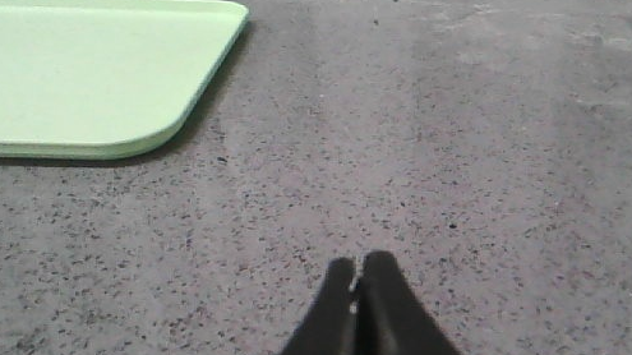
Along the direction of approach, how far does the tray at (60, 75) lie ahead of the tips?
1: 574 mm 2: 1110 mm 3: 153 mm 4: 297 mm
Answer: 4
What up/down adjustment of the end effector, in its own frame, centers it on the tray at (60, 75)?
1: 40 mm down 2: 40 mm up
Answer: 1
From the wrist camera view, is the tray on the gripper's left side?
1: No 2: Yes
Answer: 2
